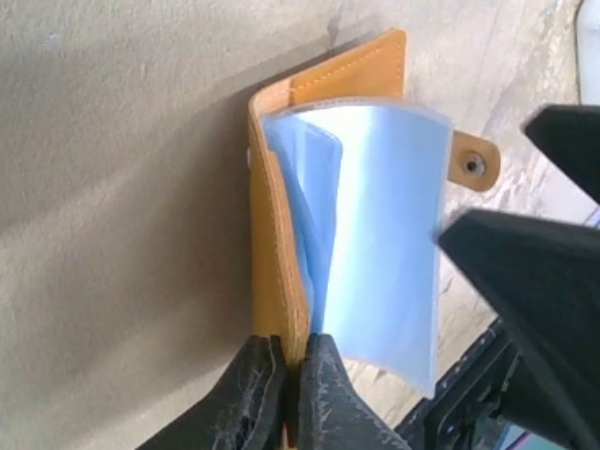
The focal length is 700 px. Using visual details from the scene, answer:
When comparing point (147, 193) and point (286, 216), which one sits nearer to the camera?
point (286, 216)

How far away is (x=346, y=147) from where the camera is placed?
0.189 metres

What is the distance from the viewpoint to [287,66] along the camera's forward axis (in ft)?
0.710

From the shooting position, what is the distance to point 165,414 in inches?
8.96

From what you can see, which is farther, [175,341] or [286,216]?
[175,341]

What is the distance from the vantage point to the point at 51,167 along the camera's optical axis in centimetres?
16.4

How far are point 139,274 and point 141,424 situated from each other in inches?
2.11

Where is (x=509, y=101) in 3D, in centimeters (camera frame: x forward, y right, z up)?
(36.2, 11.0, 6.4)

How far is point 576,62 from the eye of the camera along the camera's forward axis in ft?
1.387

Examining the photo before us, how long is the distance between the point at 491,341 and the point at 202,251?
29.2cm

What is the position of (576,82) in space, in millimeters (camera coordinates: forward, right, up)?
(432, 174, 90)

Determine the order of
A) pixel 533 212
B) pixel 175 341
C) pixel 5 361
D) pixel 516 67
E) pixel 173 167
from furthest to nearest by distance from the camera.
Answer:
pixel 533 212, pixel 516 67, pixel 175 341, pixel 173 167, pixel 5 361

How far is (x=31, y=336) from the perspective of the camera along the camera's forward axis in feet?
0.576

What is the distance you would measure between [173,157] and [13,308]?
0.056 metres

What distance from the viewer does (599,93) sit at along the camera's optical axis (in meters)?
0.431

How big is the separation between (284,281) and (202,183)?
0.253 feet

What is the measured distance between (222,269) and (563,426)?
31.0 cm

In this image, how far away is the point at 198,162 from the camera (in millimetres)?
201

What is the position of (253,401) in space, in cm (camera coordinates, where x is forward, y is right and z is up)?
(10.1, -0.7, -2.5)

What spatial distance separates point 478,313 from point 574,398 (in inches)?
10.70

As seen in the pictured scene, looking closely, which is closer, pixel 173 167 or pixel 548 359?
pixel 548 359

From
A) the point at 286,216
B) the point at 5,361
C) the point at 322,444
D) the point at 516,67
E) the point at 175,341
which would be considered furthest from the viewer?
the point at 516,67

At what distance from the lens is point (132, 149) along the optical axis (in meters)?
0.181
